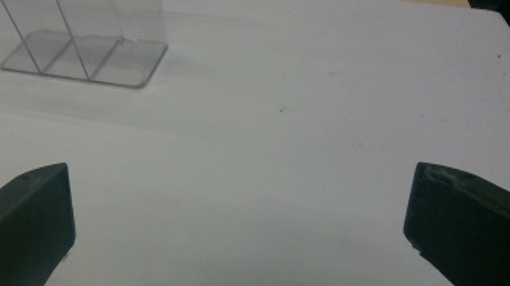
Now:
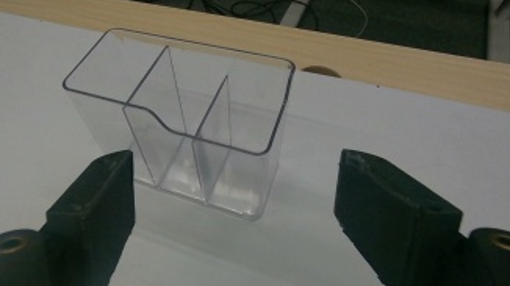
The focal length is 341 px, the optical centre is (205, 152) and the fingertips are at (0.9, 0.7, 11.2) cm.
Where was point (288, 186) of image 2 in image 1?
[176, 62]
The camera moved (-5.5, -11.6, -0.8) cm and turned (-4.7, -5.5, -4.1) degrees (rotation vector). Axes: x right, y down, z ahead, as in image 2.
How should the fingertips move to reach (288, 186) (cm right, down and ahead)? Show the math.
In image 1: (176, 62)
Lens distortion: small
Corrected for the turn = (176, 62) rotated by (4.7, 5.5, 4.1) degrees = (216, 31)
Parallax in y = 31 - 186 = -155 px
Pixels from centre = 31 - 152 = -121 px
Depth = (focal length × move down - pixels from centre × move ahead) / parallax = (341 × (-11.6) - (-121) × (-0.8)) / (-155) = (-3955.6 - 96.8) / (-155) = -4052.4 / (-155) = 26.1 cm
Right of the camera = (x - centre x) × depth / focal length = (288 - 205) × 26.1 / 341 = 6.4 cm
Down from the camera = (y - centre y) × depth / focal length = (186 - 152) × 26.1 / 341 = 2.6 cm
From the fingertips = (right, down, depth) - fingertips = (6.4, 2.6, 26.1) - (0.9, 0.7, 11.2) = (5.5, 1.9, 14.9) cm
If I closed now, would that point be between the fingertips? no
